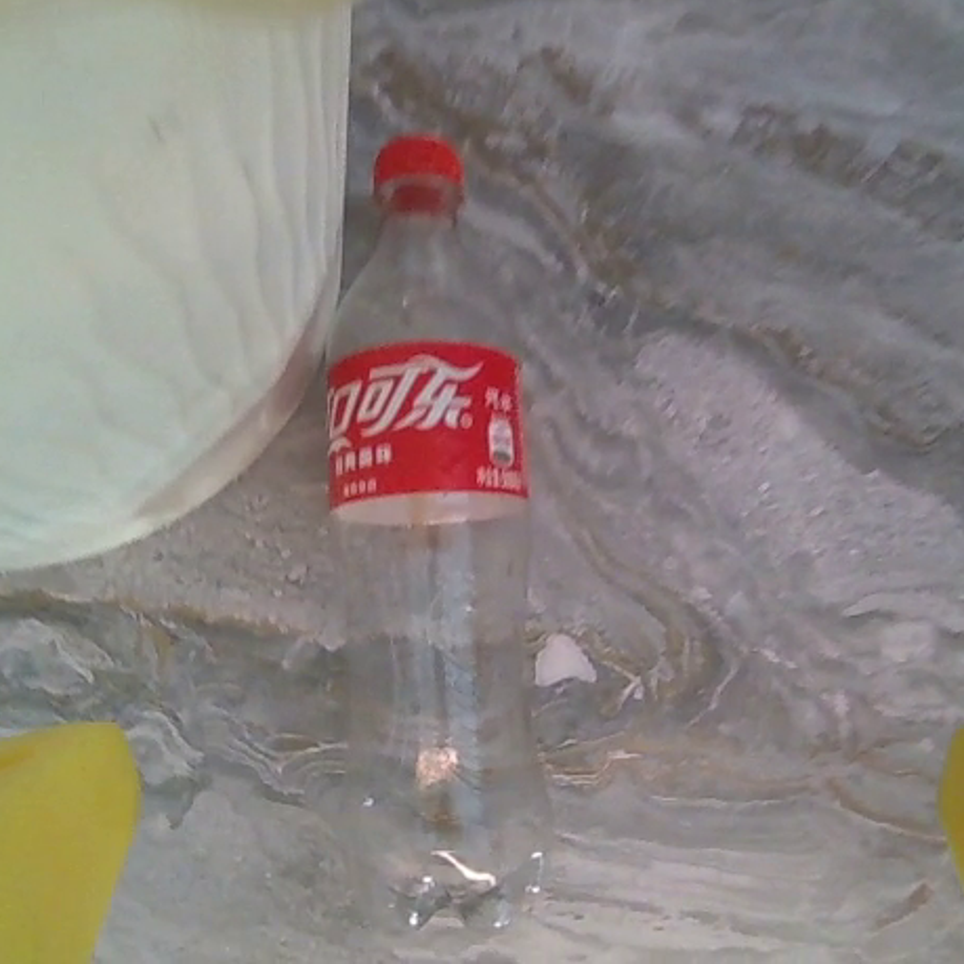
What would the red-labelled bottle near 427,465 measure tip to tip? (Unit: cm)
25.5 cm.

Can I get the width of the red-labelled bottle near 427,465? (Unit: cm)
6.8 cm.

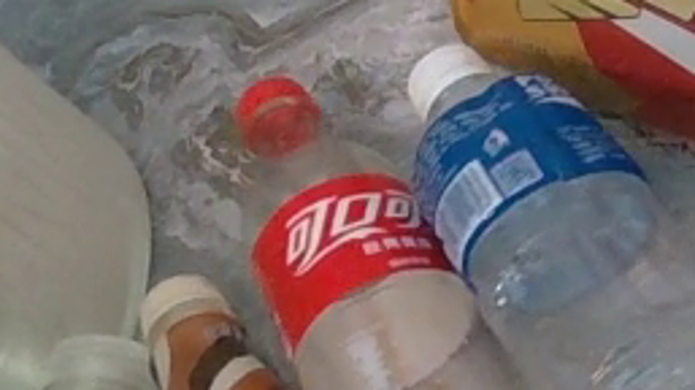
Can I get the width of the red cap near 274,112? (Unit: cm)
2.9 cm.

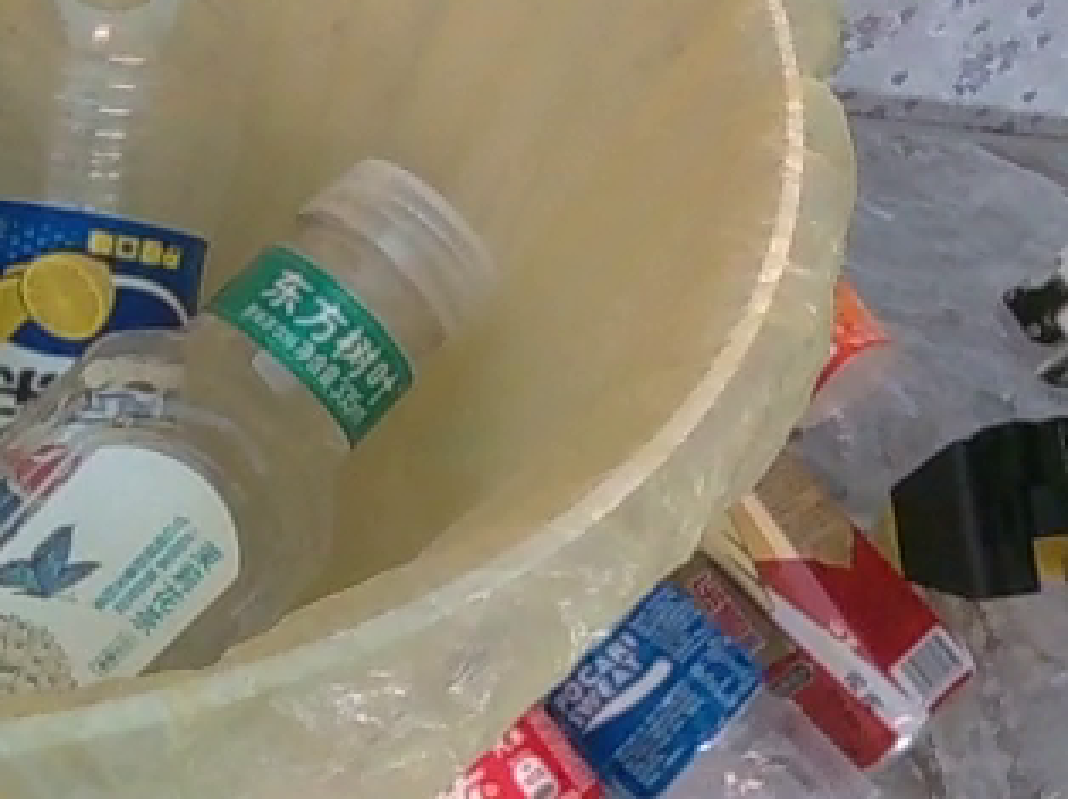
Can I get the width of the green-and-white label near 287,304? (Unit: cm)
1.8 cm.

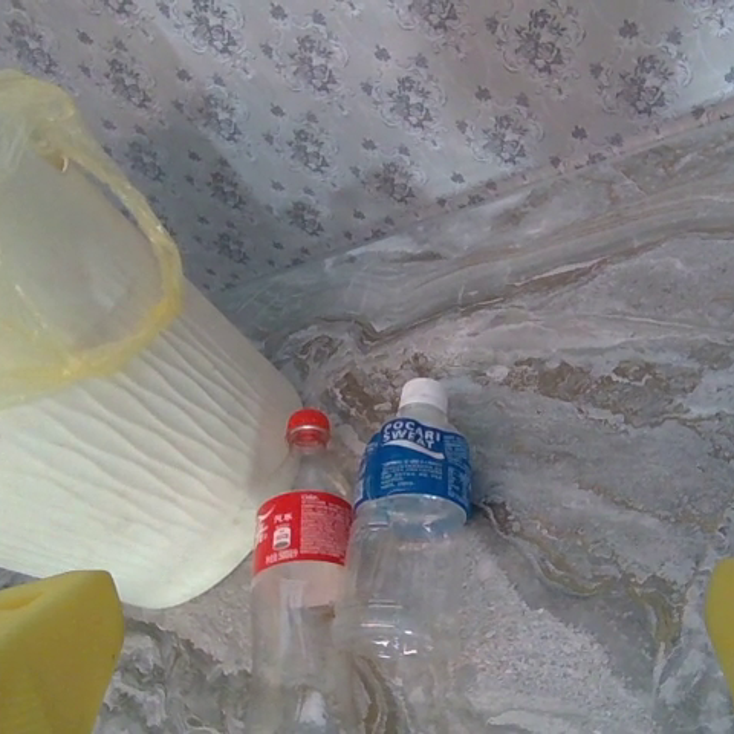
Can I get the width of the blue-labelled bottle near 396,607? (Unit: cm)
5.9 cm.

